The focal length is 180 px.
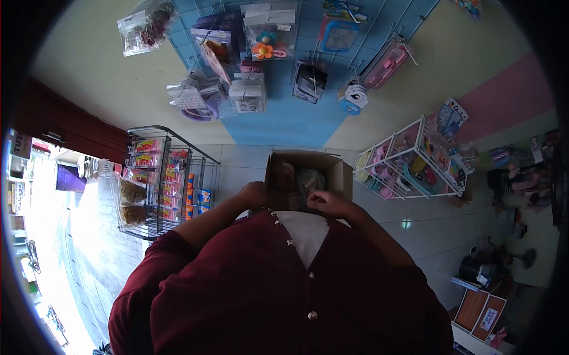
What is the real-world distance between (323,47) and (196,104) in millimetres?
396

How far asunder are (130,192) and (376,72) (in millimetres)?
913

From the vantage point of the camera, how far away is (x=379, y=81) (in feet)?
1.350

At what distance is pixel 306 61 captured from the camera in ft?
1.459

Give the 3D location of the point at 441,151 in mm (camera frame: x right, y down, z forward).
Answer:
(744, -157, 622)

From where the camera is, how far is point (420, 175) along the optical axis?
841mm

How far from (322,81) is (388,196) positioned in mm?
1122

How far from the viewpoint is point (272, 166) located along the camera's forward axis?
0.601 metres

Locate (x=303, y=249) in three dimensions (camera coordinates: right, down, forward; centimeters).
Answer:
(2.4, 8.8, 23.1)

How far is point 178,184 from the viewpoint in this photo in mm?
795

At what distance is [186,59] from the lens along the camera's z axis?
16.04 inches

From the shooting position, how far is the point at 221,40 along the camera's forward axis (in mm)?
262

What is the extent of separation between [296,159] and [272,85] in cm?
29.8

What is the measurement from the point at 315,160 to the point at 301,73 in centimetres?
27.3

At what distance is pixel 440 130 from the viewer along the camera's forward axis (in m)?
0.566

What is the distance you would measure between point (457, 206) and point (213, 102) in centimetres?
224.8

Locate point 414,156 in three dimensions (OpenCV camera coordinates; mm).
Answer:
(671, -142, 775)

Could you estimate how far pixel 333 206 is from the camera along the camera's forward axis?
46.1 centimetres
